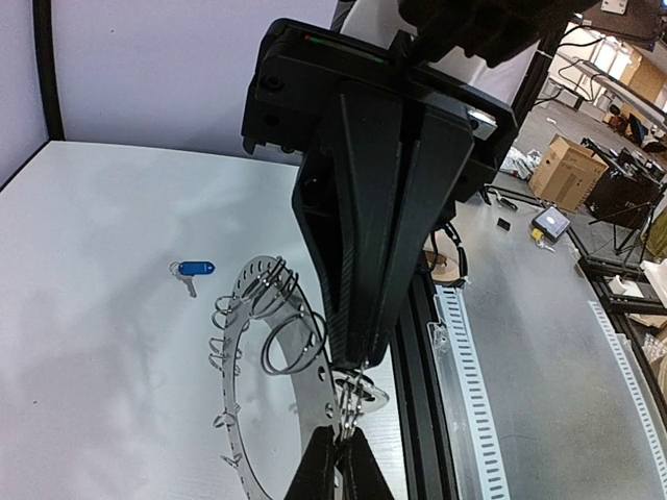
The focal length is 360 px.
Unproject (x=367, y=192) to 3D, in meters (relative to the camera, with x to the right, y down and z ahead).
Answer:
(0.011, -0.016, 0.094)

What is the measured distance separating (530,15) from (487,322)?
50.3 centimetres

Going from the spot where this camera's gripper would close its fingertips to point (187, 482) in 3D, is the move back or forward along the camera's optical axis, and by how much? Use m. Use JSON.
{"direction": "forward", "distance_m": 0.180}

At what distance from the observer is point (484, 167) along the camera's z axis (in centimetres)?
13.2

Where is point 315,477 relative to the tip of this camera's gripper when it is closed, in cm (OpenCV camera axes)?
(-0.5, -0.6, -2.6)

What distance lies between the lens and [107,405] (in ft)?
0.992

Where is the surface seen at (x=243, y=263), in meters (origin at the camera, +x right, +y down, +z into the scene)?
(-0.115, 0.015, 0.485)

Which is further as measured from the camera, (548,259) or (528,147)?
(528,147)

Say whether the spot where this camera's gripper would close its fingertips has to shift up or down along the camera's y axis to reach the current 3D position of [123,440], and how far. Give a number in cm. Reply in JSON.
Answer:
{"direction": "down", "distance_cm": 13.3}

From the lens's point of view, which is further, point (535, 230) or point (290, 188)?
point (535, 230)

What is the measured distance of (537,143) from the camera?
3.299 m

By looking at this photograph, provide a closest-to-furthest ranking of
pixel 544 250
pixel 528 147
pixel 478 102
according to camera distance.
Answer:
1. pixel 478 102
2. pixel 544 250
3. pixel 528 147

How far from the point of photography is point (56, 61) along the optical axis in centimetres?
53.3

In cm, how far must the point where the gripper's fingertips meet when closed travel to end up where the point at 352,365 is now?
2.4

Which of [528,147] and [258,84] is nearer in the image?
[258,84]

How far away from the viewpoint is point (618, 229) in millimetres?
2675

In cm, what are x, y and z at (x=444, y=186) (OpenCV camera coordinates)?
(3.4, -1.9, 10.0)

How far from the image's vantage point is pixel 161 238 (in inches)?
19.12

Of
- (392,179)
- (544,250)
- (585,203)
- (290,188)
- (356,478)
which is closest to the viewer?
(356,478)

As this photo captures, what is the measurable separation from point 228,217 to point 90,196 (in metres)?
0.254

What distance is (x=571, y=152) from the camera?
240.2 cm

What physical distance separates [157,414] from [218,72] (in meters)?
0.579

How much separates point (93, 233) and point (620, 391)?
89.6 cm

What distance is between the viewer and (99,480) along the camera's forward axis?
245 mm

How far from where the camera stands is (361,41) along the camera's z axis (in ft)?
0.359

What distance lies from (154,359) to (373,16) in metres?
0.382

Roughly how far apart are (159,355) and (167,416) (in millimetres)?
73
